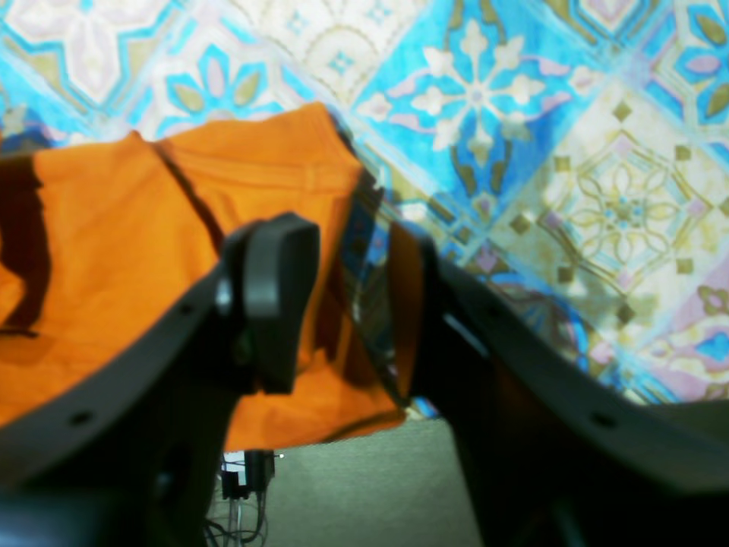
depth separation the surface at (478, 355) to the surface at (149, 223):
10.9 cm.
far object the surface at (424, 294) vs the surface at (266, 180):
The surface at (266, 180).
estimated depth of the surface at (73, 165):
18.6 cm.
depth reading for the surface at (43, 90):
20.0 cm.
the surface at (55, 169) depth:
18.6 cm.
